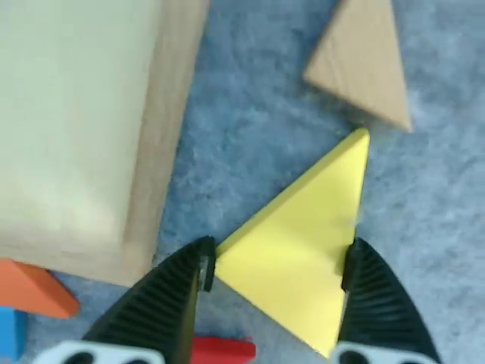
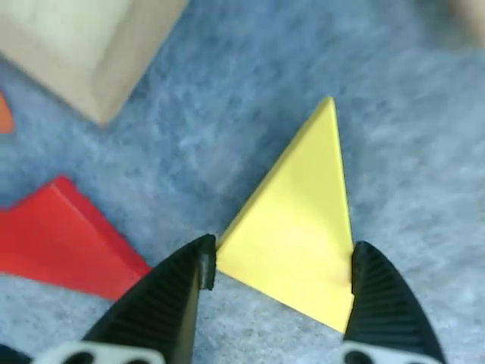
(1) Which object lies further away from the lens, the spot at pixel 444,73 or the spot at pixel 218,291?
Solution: the spot at pixel 218,291
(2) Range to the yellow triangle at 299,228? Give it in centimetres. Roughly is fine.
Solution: 11 cm
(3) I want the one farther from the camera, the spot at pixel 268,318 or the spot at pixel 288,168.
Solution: the spot at pixel 268,318
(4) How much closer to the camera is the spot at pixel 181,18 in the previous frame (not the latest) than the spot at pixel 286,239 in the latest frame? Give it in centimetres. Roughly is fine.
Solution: 3 cm
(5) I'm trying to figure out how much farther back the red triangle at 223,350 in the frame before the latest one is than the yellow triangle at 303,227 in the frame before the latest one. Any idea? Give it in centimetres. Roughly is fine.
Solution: 3 cm
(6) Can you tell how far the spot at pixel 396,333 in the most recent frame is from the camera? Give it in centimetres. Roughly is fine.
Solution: 8 cm
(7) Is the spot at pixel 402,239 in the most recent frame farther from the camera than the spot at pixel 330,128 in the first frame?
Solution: yes
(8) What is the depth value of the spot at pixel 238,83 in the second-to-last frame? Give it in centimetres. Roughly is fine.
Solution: 10 cm
